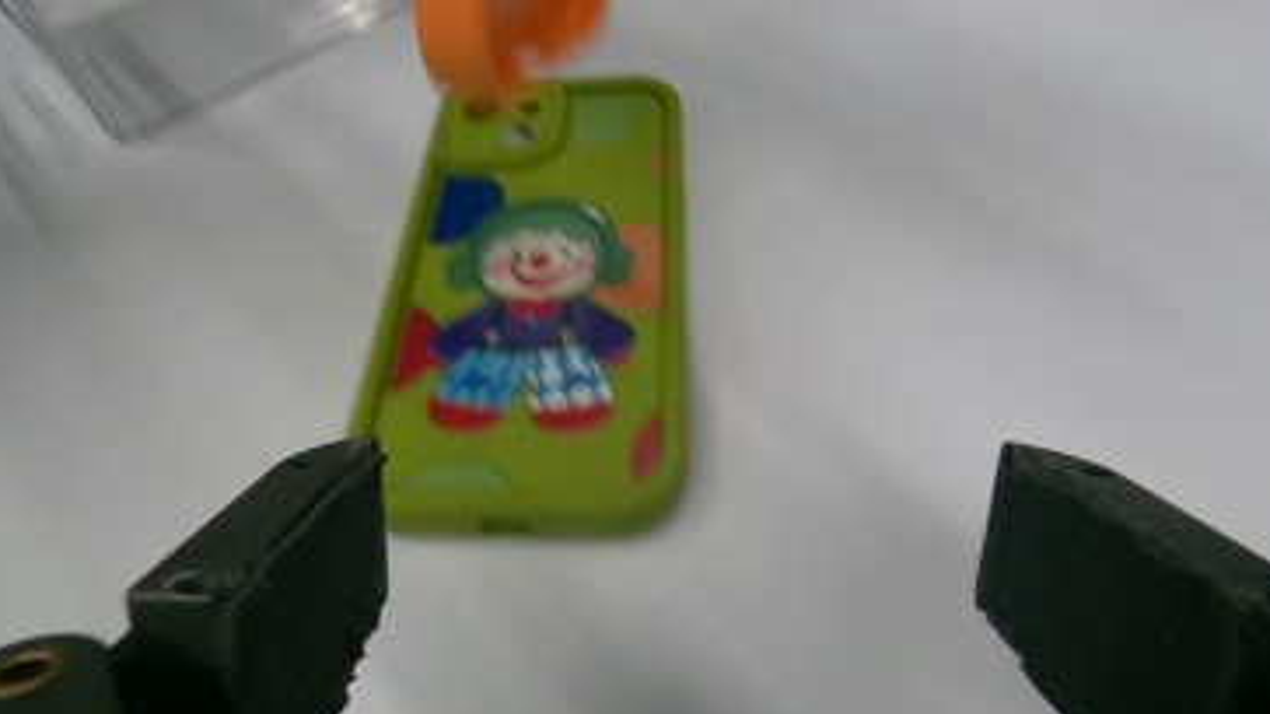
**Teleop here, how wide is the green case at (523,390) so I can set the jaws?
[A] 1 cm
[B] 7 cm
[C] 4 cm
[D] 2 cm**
[B] 7 cm

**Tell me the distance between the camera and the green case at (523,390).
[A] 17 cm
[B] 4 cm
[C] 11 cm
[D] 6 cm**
[A] 17 cm

